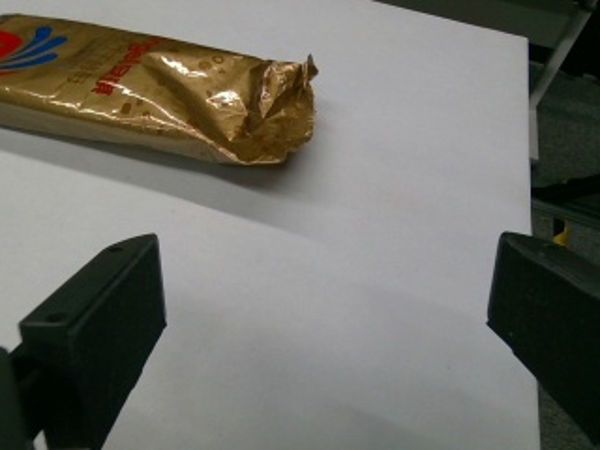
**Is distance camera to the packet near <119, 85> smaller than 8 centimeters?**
no

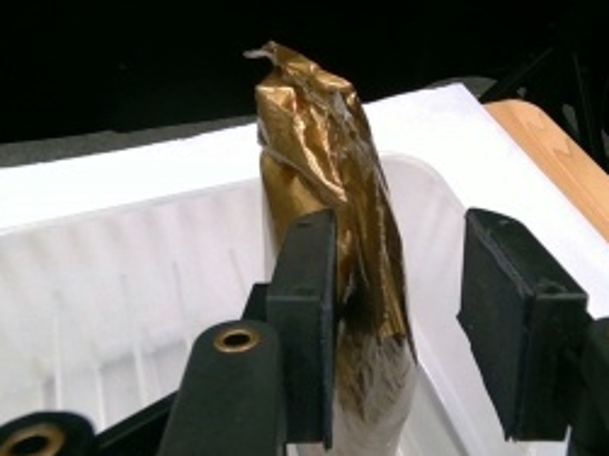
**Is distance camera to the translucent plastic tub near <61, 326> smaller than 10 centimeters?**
no

